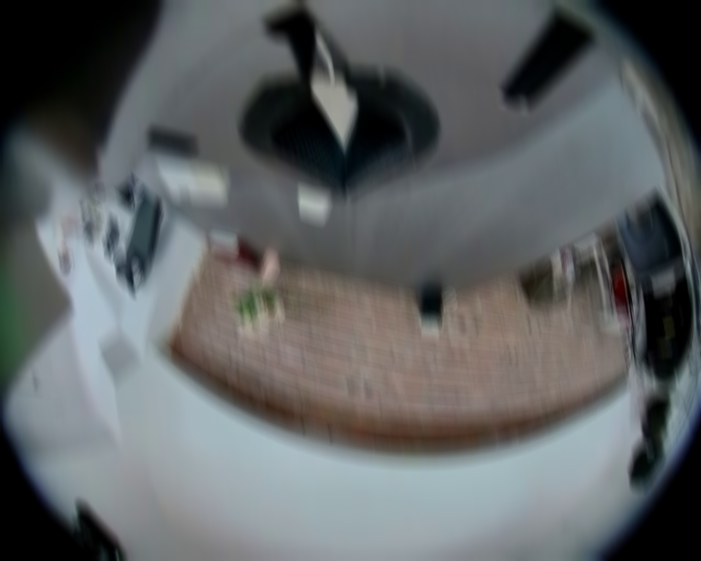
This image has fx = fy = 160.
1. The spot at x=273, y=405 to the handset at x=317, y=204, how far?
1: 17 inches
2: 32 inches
2
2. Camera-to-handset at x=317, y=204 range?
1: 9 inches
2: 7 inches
1
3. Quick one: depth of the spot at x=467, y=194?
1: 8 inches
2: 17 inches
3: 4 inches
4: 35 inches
1
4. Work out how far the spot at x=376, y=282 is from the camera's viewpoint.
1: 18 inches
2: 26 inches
2
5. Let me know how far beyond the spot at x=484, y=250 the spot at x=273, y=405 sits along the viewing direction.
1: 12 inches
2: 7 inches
1
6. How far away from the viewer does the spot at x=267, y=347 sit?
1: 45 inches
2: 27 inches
2
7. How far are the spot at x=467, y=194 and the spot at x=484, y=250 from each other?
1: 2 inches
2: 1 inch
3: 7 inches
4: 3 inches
3
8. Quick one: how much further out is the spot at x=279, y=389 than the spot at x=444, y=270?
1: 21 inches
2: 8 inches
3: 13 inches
2
